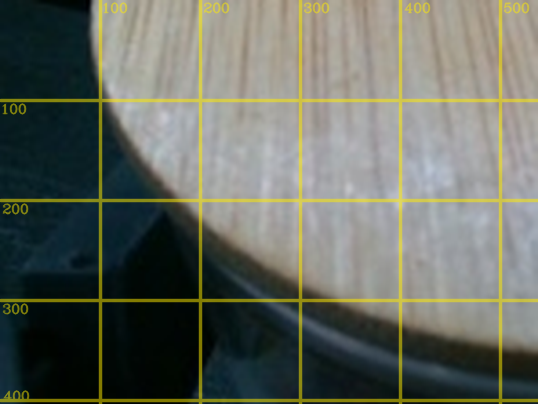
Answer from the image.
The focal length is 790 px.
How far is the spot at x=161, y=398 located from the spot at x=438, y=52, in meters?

~0.045 m.

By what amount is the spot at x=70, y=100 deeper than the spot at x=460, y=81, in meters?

~0.176 m.

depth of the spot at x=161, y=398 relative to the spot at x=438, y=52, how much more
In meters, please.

~0.024 m.

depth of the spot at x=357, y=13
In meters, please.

~0.064 m.

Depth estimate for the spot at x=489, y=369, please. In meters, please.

~0.048 m.

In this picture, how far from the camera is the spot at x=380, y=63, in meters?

~0.061 m.

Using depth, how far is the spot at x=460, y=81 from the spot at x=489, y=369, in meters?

~0.022 m.

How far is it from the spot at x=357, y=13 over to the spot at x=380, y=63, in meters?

~0.006 m.

